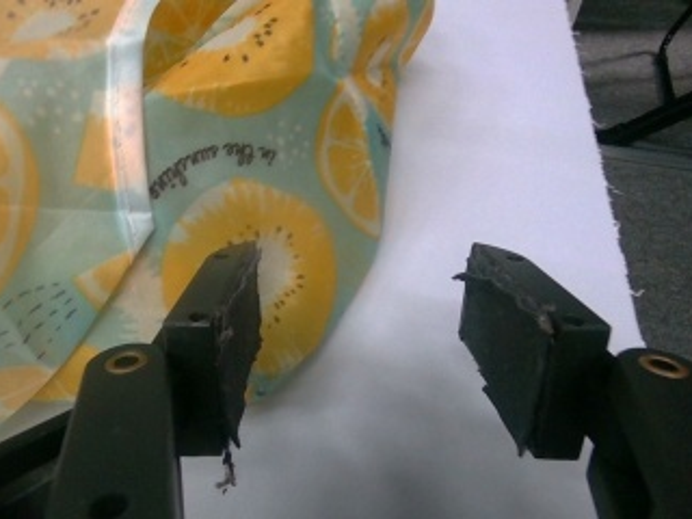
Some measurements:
Looking at this photo, is the bag at pixel (126, 163) or the spot at (584, 117) farther from where the picture was taken? Reply in plain English.
That would be the spot at (584, 117).
Camera-to-spot at (303, 91) range? Reply in plain English.
Approximately 0.120 m.
what is distance between the bag at pixel (126, 163) and the spot at (303, 91)
Reply in plain English.
It comes to 0.048 m.
What's the depth to the spot at (576, 327)? Reply in plain English.
I'd say 0.071 m.
